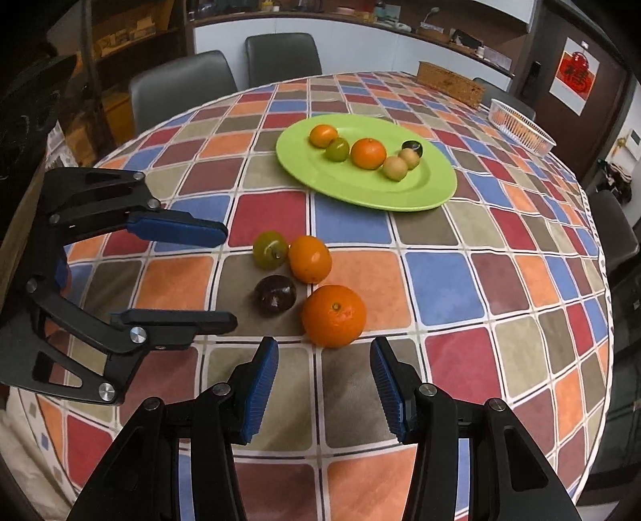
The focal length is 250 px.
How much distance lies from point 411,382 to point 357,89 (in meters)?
0.634

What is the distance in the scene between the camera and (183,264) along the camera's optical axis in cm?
18.3

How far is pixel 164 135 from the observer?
315 mm

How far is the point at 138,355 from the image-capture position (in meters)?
0.076

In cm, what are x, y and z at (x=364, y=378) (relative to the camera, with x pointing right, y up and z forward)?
(2.6, -6.7, 14.9)

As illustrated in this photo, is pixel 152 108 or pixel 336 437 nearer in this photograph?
pixel 336 437

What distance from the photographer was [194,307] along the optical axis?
0.164 metres

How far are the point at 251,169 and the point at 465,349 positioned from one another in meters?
0.277

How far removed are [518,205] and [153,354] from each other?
18.65 inches

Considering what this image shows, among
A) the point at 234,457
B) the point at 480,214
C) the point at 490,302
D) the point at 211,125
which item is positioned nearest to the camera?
the point at 234,457

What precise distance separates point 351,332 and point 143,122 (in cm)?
88.4

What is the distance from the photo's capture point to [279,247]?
172mm

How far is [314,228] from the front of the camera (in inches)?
8.33

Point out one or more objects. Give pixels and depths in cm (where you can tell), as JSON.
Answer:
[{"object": "wicker box", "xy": [449, 86], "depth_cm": 59.4}, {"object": "green fruit", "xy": [271, 249], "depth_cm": 17.0}, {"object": "green plate", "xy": [425, 192], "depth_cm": 23.4}, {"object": "large orange", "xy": [333, 315], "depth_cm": 14.0}, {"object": "dark plum", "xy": [275, 295], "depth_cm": 15.5}, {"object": "white wire basket", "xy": [521, 128]}]

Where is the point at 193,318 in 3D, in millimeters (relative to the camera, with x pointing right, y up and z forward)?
(-58, -19, 98)

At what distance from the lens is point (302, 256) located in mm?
166

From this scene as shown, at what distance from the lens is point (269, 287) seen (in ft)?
0.512

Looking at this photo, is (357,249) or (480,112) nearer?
(357,249)
